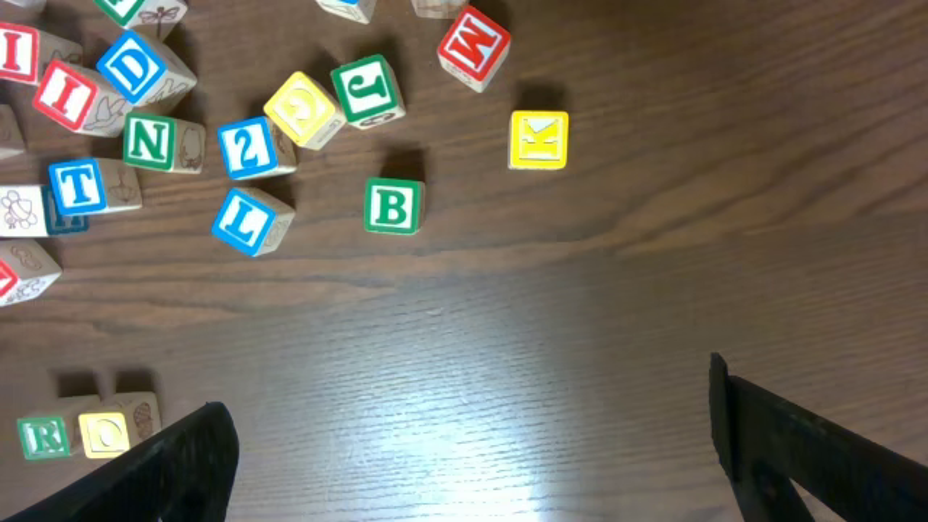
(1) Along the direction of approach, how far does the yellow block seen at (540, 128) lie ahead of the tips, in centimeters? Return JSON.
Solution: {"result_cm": 18.9}
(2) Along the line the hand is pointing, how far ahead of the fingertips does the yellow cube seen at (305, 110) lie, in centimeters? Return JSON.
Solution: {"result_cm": 19.7}
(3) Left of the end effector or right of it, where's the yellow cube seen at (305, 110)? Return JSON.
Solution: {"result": "left"}
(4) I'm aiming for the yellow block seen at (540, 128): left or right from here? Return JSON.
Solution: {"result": "right"}
